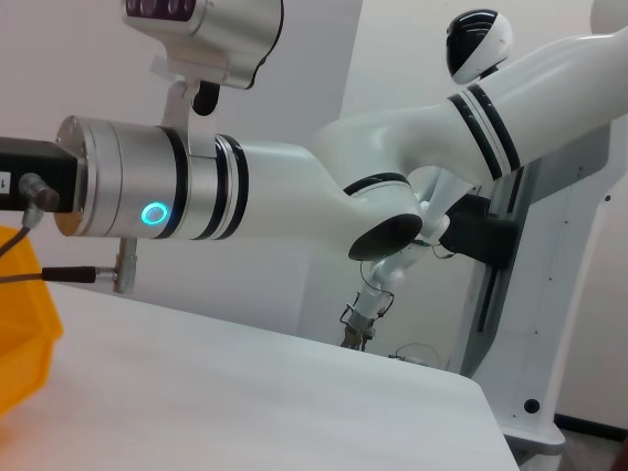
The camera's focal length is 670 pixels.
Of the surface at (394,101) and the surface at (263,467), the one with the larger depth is the surface at (394,101).
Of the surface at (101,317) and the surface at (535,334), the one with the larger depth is the surface at (535,334).
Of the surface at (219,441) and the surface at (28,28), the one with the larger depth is the surface at (28,28).
